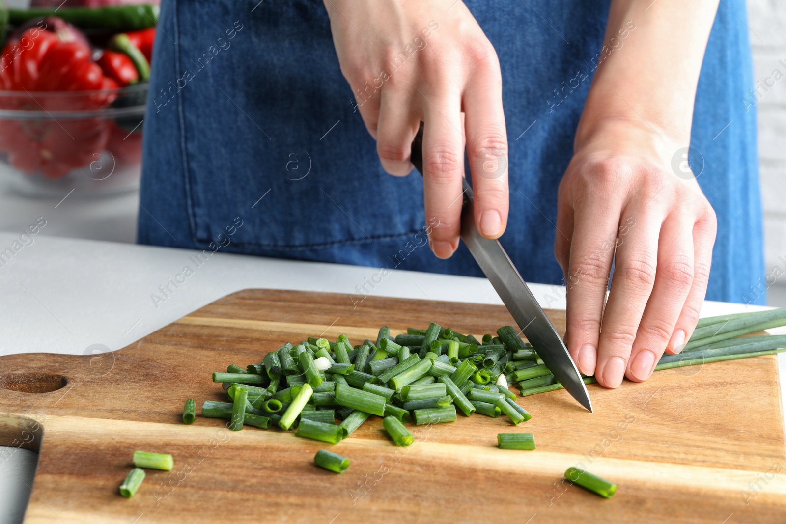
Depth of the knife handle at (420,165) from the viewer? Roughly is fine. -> That's 69 centimeters.
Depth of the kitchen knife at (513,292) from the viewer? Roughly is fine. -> That's 64 centimeters.
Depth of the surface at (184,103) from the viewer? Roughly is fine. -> That's 81 centimeters.
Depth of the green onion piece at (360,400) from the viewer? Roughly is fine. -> That's 58 centimeters.
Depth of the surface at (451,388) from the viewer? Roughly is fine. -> That's 60 centimeters.
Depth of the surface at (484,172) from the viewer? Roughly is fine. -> That's 63 centimeters.
